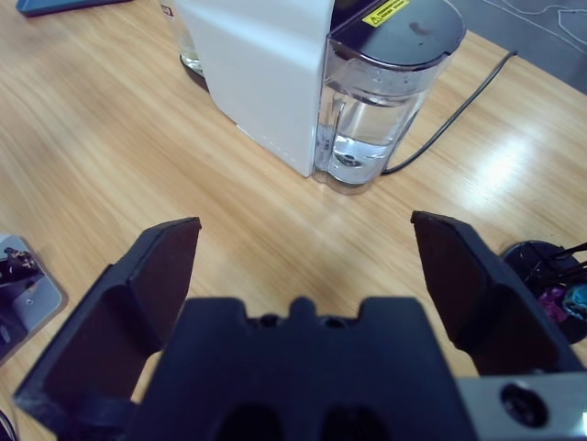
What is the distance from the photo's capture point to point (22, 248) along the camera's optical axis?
27.9 cm

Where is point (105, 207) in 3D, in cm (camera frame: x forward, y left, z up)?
(31.1, 22.5, 3.0)

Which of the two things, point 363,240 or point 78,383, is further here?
point 363,240

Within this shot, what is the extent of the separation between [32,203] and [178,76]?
9.88 inches

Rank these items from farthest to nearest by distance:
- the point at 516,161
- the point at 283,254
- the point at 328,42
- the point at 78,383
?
1. the point at 516,161
2. the point at 283,254
3. the point at 328,42
4. the point at 78,383

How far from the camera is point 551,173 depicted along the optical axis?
1.148 ft

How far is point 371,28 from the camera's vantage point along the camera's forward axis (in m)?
0.186

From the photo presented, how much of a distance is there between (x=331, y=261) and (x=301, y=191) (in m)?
0.093

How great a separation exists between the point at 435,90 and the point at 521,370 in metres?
0.436

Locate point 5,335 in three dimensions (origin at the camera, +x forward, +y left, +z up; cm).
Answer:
(24.3, 27.8, -9.6)

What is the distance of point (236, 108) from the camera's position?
33.1cm

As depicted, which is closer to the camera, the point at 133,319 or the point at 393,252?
the point at 133,319

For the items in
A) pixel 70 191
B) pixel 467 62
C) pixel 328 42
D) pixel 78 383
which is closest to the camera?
pixel 78 383

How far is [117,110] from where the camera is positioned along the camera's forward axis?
368 mm

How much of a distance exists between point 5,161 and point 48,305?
21.9cm

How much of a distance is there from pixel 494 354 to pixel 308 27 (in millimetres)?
212

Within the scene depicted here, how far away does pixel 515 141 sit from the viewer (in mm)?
368

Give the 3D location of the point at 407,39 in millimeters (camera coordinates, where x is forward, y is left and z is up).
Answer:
(183, -72, 132)

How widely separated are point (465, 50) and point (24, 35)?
742 millimetres

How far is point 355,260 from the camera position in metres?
0.296

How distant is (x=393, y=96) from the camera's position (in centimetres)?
19.4

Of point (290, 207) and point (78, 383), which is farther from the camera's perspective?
point (290, 207)

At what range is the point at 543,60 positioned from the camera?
158.7cm
